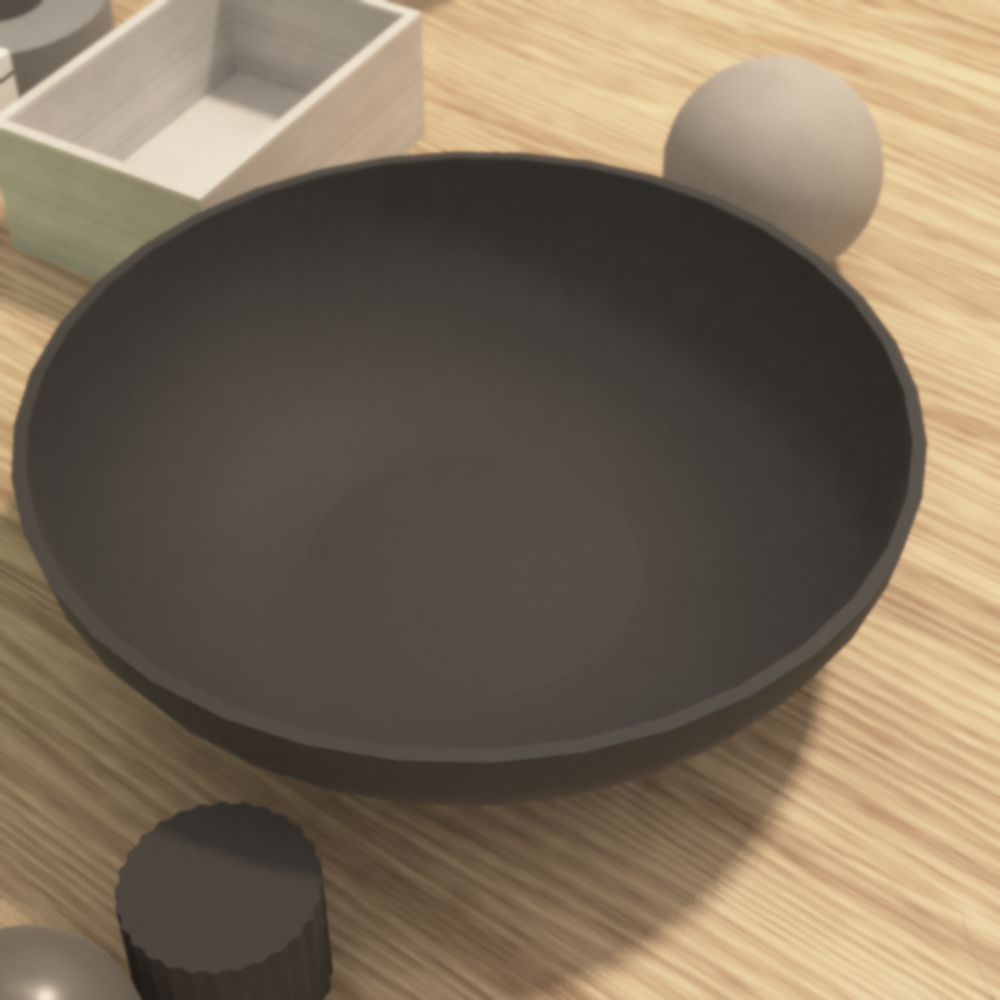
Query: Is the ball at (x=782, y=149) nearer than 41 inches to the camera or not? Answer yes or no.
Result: yes
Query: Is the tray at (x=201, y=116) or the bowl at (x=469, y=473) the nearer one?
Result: The bowl is nearer the lens.
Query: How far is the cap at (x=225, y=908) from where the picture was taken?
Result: The cap at (x=225, y=908) sits about 13.9 inches away.
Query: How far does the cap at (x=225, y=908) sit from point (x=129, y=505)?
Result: Just about 4.6 inches.
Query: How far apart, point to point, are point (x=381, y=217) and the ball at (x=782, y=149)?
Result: Around 3.9 inches.
